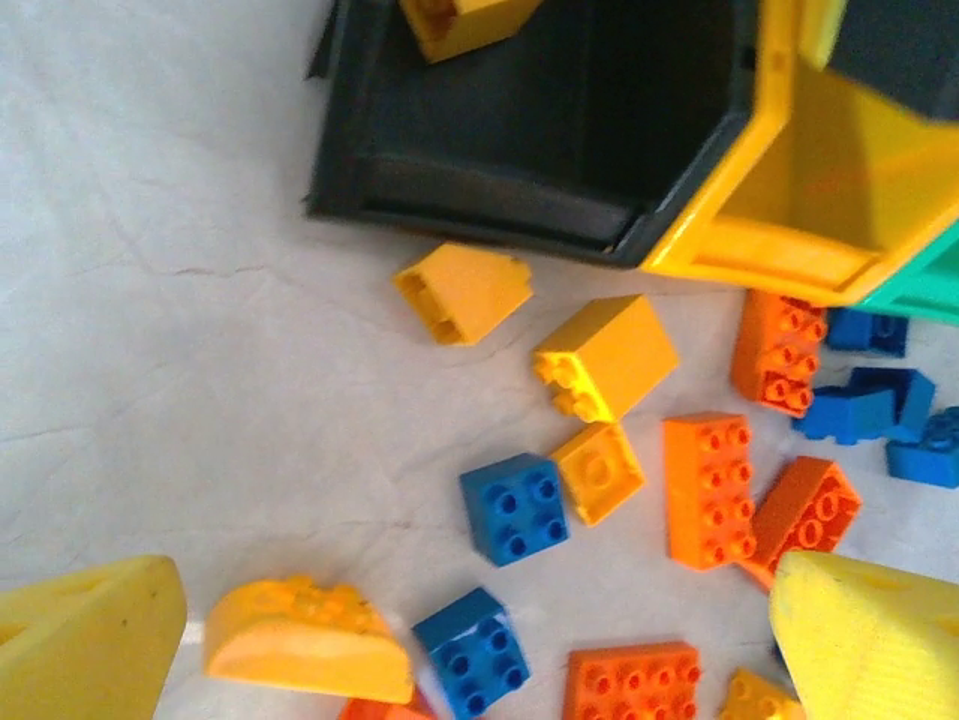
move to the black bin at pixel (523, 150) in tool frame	right: 0.020 m, then up: 0.046 m, then forward: 0.172 m
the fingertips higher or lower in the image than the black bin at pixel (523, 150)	lower
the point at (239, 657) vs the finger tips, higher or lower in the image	lower
